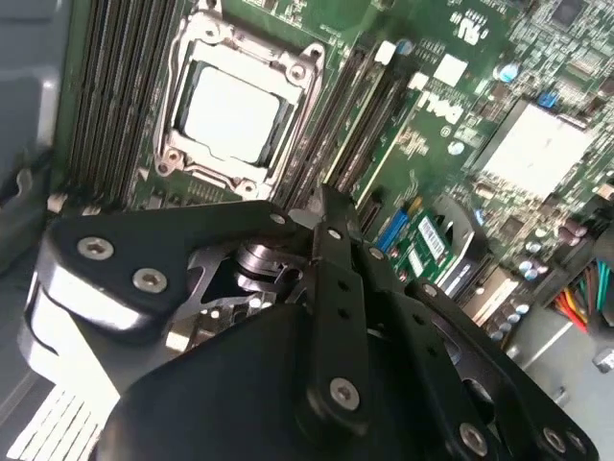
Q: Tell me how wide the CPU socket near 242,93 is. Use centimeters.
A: Roughly 7.5 centimeters
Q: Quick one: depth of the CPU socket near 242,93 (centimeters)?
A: Roughly 19.8 centimeters
